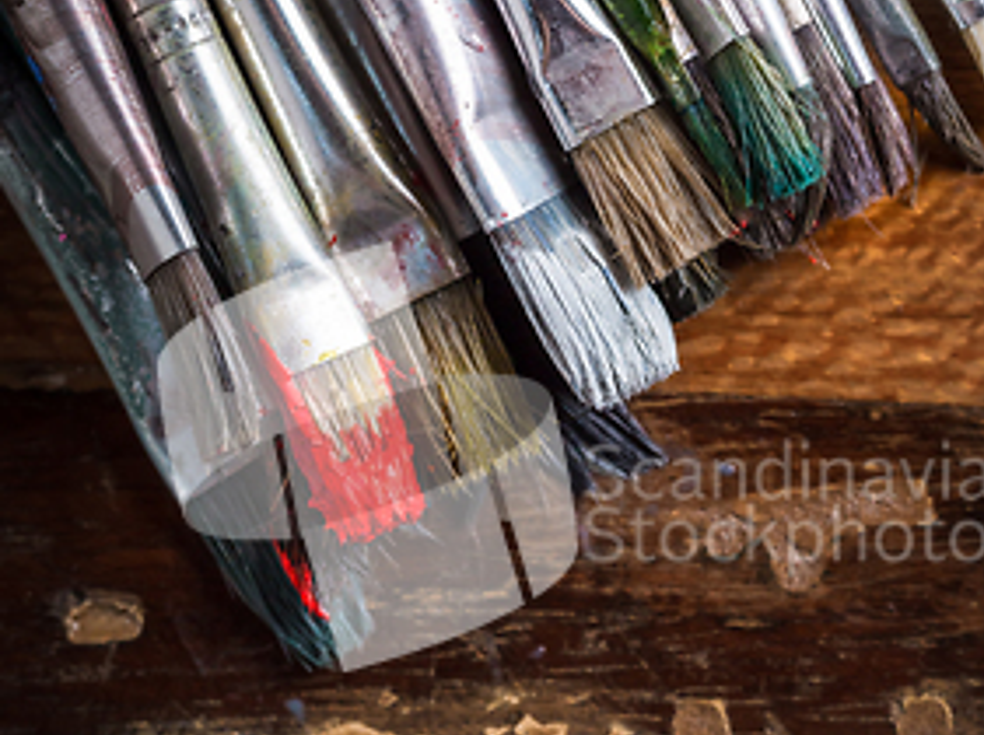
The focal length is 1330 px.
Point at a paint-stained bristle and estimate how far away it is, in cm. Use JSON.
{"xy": [586, 306], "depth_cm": 12.7}
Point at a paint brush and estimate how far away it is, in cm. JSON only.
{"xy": [442, 183], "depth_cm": 12.9}
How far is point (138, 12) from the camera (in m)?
0.124
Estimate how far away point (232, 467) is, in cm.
12.9
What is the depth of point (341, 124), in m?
0.129
